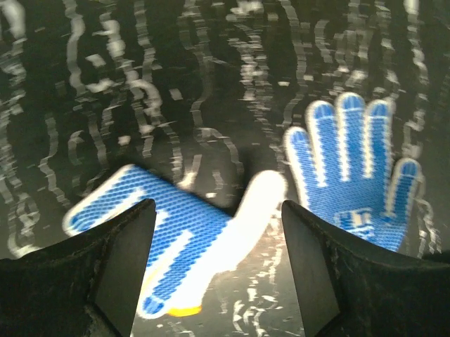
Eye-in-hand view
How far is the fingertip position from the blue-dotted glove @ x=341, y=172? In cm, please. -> about 18.0cm
